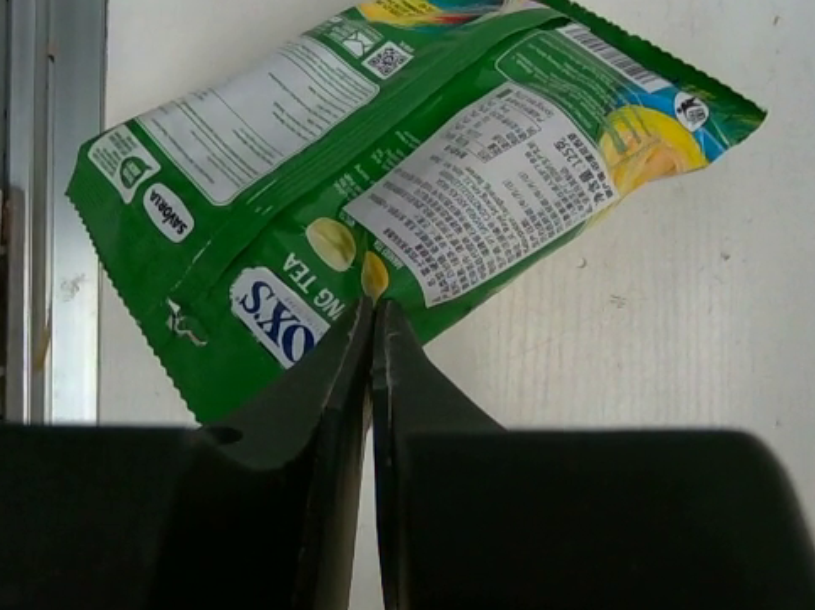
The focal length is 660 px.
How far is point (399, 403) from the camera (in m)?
0.087
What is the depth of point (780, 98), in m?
0.255
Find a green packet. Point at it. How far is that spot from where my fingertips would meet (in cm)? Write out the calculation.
Where the fingertips would meet: pixel (374, 315), depth: about 14.9 cm
Green packet: pixel (429, 140), depth: about 17.8 cm
Forward = object depth - fingertip depth = 17.8 - 14.9 = 2.9 cm
Right of the fingertips: about 1.4 cm
Down from the fingertips: about -4.4 cm
Straight-line distance = sqrt(forward^2 + right^2 + down^2) = sqrt(2.9^2 + 1.4^2 + (-4.4)^2) = 5.5 cm
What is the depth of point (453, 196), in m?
0.160
